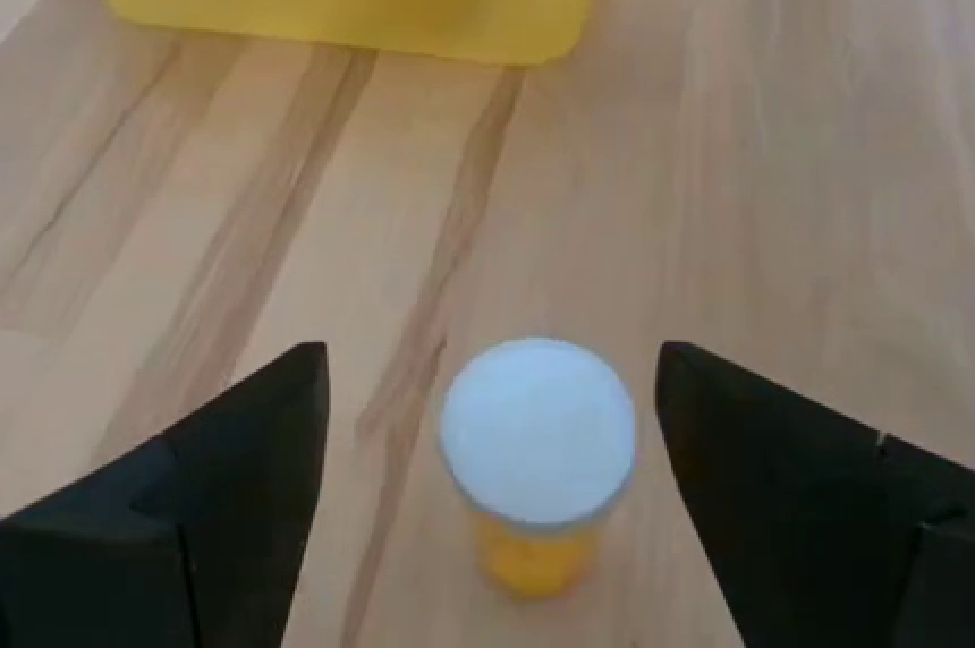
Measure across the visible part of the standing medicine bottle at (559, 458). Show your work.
Real size: about 2.4 cm
Edges: (460, 493), (634, 432)
Size in the image = sqrt((634 - 460)^2 + (493 - 432)^2) = 184 px
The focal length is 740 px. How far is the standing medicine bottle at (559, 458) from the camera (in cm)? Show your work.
Depth = focal length * real size / size in the image = 740 * 2.4 / 184 = 9.7 cm
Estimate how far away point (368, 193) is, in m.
0.202
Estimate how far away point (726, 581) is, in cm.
8.7
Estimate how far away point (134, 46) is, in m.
0.252
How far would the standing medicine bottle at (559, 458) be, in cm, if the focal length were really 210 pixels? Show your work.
Depth = focal length * real size / size in the image = 210 * 2.4 / 184 = 2.7 cm
